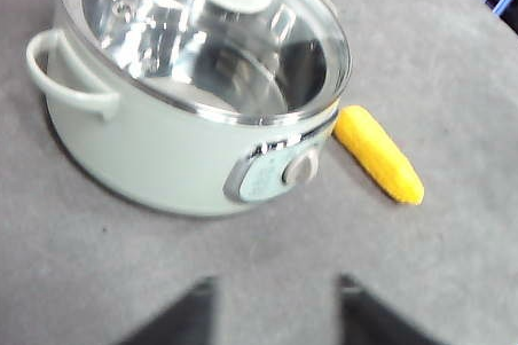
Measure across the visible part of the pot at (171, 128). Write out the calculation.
Real span: about 22.4 cm
Opposite edges: (55, 18), (335, 123)
Span in pixels = sqrt((335 - 55)^2 + (123 - 18)^2) = 299 px
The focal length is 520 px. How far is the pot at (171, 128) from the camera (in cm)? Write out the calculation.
Distance from the camera = focal length * real span / span in pixels = 520 * 22.4 / 299 = 39.0 cm
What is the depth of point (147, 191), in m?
0.41
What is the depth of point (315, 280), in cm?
47.1
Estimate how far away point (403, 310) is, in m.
0.49
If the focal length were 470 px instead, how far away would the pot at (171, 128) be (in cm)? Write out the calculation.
Distance from the camera = focal length * real span / span in pixels = 470 * 22.4 / 299 = 35.2 cm
